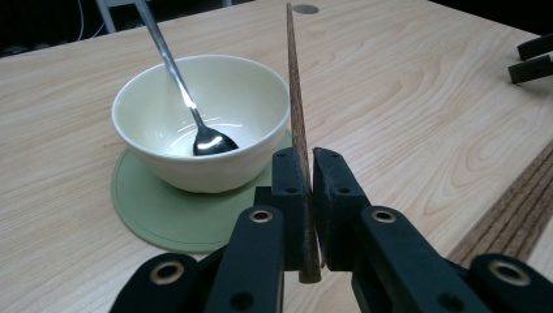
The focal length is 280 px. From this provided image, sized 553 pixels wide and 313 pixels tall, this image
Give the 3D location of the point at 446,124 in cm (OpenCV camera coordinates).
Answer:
(18.2, -3.5, 30.2)

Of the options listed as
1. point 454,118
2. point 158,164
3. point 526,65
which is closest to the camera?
point 158,164

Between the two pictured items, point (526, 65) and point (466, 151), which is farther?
point (526, 65)

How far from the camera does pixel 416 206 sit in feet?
0.746

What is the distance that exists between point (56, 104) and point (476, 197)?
0.412m

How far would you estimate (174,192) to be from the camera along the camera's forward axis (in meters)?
0.221

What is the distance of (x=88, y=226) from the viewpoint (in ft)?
0.663

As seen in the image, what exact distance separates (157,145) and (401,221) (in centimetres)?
20.2

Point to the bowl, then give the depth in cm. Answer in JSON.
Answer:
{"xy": [223, 106], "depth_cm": 25.5}

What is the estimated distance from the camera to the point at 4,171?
232mm

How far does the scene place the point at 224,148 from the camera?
8.51 inches

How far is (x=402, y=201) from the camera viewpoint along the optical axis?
0.230m

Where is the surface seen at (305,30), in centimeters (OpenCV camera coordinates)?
(4.6, -20.1, 45.0)

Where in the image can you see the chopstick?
[296,110]

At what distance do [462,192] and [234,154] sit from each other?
0.201 m

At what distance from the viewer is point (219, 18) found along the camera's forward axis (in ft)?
1.532

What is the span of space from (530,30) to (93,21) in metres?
1.891

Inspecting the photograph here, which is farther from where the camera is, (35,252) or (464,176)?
(464,176)

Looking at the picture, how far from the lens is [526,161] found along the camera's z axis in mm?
269
